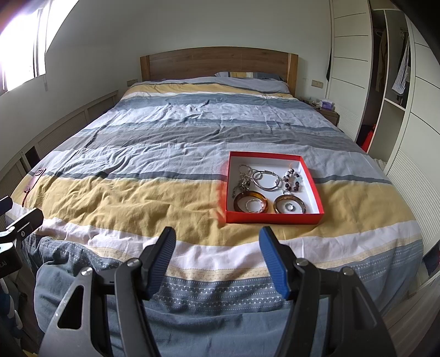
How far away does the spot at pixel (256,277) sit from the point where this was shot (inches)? It's roughly 9.0 inches from the lens.
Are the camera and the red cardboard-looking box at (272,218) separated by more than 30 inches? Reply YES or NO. NO.
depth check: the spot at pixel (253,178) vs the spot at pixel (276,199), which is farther I'd go with the spot at pixel (253,178).
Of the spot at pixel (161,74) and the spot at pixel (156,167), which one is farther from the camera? The spot at pixel (161,74), by depth.
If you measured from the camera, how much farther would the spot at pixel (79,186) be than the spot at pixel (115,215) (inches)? Around 3.4 inches, I think.
